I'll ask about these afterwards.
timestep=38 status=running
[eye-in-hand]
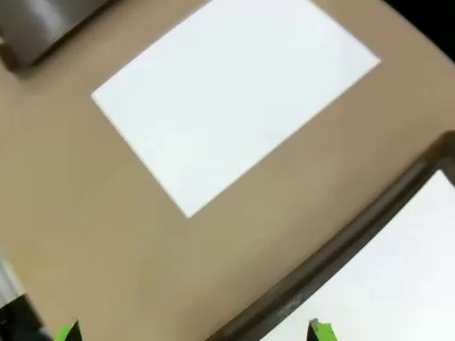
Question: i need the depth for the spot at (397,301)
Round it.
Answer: 37 centimeters

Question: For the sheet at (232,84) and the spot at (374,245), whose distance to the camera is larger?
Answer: the sheet at (232,84)

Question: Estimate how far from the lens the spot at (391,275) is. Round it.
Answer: 38 centimeters

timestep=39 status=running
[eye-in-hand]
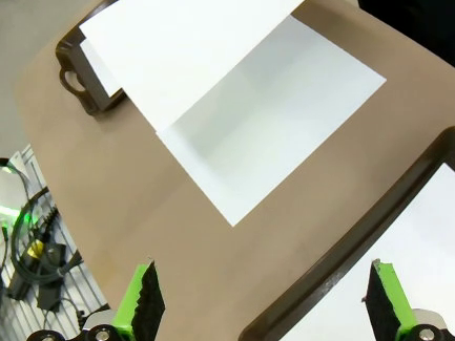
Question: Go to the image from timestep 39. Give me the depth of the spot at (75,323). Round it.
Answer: 69 centimeters

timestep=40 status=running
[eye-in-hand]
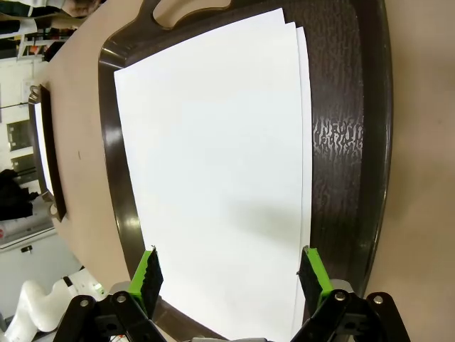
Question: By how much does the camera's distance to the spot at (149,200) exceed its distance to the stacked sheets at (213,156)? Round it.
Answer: 8 centimeters

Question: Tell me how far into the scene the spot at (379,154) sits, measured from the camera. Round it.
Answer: 12 centimeters

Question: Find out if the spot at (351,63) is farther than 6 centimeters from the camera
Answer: yes

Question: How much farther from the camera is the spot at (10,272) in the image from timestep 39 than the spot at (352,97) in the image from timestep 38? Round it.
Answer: 33 centimeters

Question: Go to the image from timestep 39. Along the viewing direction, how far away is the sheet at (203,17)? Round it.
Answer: 40 centimeters

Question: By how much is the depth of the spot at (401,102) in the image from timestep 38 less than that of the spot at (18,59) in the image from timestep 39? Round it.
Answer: 196 centimeters

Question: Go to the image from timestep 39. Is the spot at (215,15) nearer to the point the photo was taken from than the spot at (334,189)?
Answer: yes

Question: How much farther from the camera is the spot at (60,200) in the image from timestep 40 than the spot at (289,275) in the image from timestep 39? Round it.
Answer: 15 centimeters

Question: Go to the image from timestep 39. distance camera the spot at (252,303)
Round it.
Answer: 45 centimeters

